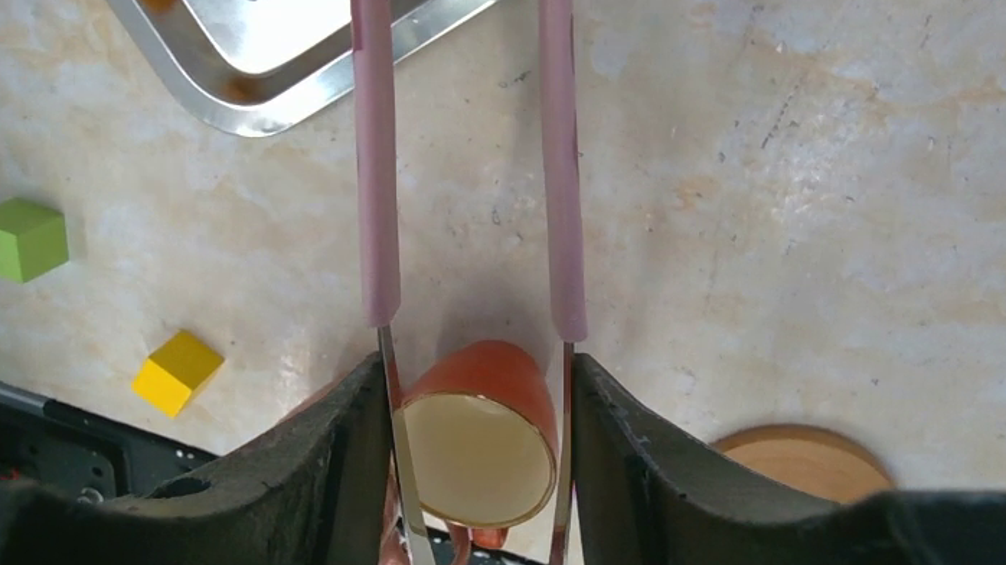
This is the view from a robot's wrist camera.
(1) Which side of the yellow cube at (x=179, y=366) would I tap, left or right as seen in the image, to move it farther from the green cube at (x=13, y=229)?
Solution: left
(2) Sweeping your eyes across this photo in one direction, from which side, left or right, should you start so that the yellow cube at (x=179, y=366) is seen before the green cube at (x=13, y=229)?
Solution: right
